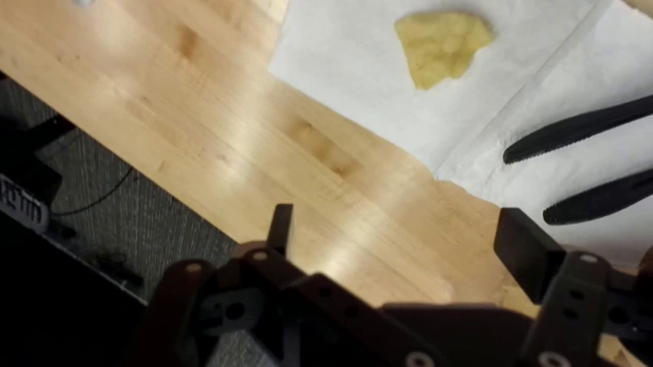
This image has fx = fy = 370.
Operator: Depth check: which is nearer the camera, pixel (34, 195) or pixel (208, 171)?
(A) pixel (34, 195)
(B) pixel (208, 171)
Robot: B
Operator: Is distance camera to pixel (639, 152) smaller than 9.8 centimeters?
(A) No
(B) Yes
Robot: A
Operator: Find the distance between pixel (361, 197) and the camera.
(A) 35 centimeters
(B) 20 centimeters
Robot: A
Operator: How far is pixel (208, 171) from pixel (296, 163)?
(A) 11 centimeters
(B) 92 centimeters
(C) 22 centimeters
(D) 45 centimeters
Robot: A
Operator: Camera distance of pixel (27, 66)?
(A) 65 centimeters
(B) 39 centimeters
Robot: B
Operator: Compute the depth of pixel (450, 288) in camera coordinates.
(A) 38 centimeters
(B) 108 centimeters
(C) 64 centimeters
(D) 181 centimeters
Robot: A
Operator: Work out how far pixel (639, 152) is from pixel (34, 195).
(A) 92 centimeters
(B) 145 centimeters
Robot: B
